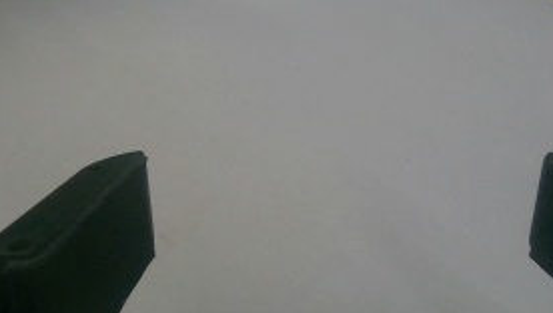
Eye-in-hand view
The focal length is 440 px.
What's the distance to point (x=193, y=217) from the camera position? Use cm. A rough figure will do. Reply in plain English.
In camera coordinates, point (x=193, y=217) has a depth of 21 cm.
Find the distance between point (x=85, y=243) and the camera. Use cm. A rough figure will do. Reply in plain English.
Point (x=85, y=243) lies at roughly 7 cm from the camera.
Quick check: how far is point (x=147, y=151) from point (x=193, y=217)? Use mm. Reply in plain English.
Measured in 3D, the distance from point (x=147, y=151) to point (x=193, y=217) is 56 mm.
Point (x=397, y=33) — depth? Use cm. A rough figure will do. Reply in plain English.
Measured from the camera, point (x=397, y=33) is 35 cm away.
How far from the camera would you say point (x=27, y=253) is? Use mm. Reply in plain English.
From where the picture was taken, point (x=27, y=253) is about 59 mm away.
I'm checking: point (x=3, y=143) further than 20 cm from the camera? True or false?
true
